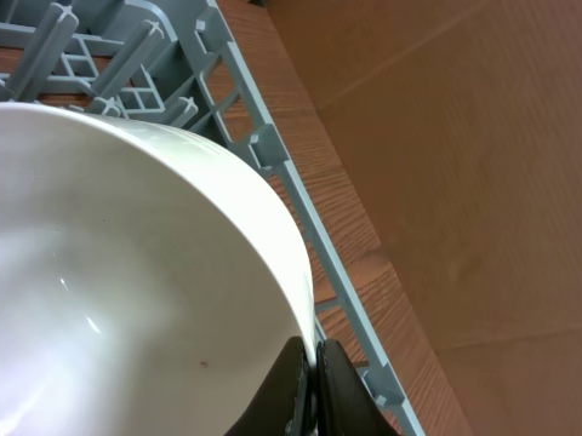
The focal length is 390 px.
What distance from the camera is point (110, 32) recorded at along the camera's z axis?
0.296 m

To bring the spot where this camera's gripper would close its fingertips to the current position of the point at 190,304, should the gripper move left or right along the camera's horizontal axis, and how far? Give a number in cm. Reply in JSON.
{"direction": "left", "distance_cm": 4.2}

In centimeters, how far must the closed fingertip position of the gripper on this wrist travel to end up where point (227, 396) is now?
5.9

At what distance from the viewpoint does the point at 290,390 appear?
6.6cm

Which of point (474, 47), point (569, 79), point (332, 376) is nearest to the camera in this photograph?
point (332, 376)

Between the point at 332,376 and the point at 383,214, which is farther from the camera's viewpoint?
the point at 383,214

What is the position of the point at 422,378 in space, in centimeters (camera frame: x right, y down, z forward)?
(16.6, 20.2, 48.7)

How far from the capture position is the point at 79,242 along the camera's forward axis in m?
0.142

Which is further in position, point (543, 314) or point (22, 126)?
point (543, 314)

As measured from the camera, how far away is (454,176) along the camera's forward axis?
462 mm

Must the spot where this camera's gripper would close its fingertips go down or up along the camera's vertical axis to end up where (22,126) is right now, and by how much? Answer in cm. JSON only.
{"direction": "up", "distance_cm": 5.6}

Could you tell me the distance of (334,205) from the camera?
484mm

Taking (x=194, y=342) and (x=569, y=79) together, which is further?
(x=569, y=79)

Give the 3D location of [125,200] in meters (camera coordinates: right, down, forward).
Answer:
(-0.055, -0.006, 0.133)

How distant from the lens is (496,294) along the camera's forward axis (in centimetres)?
46.9

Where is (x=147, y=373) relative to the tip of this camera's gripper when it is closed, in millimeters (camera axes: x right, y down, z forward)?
(-58, 23, 53)

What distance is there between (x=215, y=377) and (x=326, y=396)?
0.294 feet

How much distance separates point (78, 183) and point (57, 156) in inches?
0.55

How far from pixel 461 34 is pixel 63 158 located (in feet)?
1.440

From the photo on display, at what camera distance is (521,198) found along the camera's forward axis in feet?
1.400

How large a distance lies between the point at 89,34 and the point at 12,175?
0.760 ft

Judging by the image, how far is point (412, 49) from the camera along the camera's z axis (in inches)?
17.81

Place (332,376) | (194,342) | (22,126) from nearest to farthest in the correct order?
(332,376), (22,126), (194,342)

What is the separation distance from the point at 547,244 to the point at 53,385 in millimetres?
467

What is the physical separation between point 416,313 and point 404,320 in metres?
0.038

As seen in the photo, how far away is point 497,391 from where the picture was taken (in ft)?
1.625

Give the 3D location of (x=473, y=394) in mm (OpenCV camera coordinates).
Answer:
(246, 238, 515)
